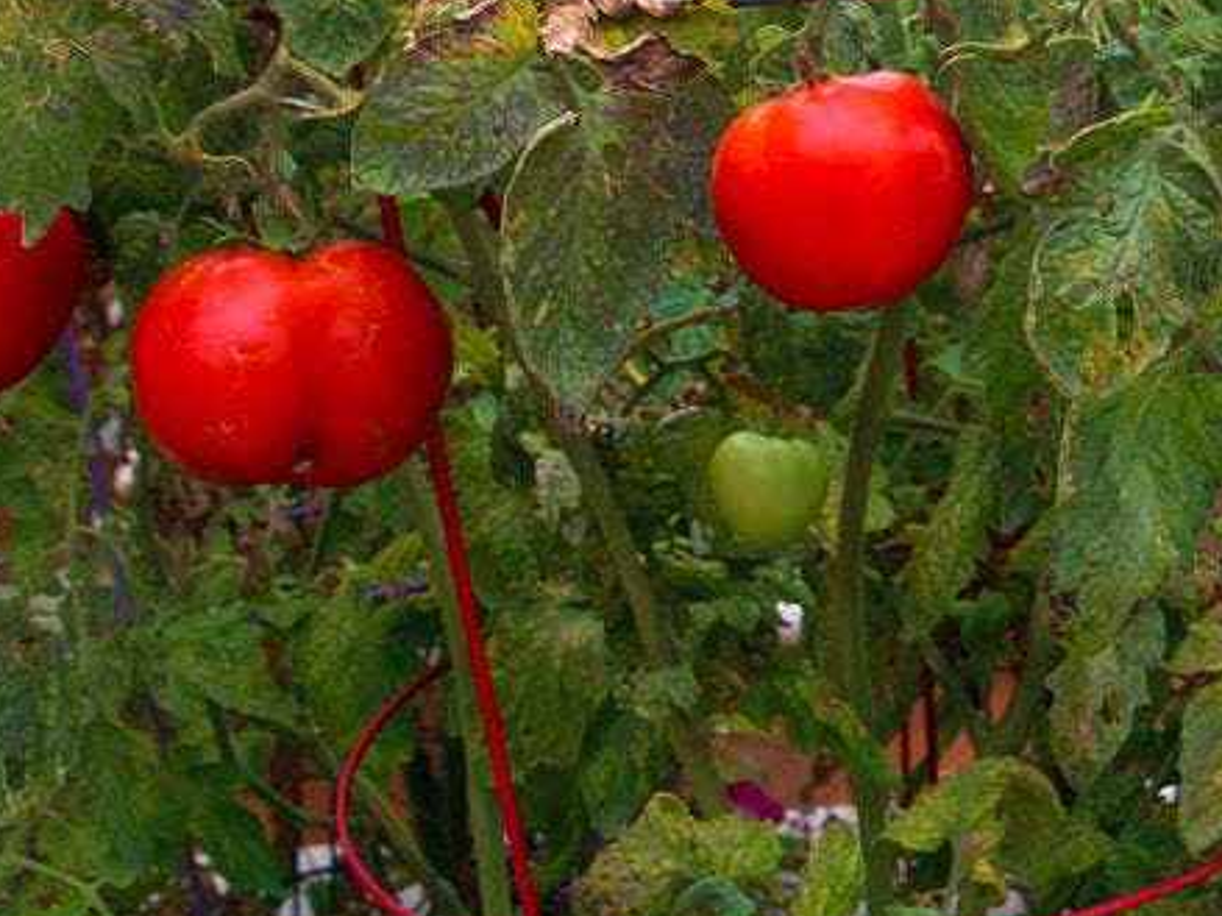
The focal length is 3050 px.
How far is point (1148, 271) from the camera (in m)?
0.80
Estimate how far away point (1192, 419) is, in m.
0.89
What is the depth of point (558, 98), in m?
0.81
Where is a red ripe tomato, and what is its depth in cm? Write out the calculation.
Position in the image: (290, 363)
Edge pixels: (129, 371), (452, 357)
Apparent size = sqrt((452 - 129)**2 + (371 - 357)**2) = 323 px
Actual size ~ 9.0 cm
Depth = focal length * actual size / apparent size = 3050 * 9.0 / 323 = 85.0 cm
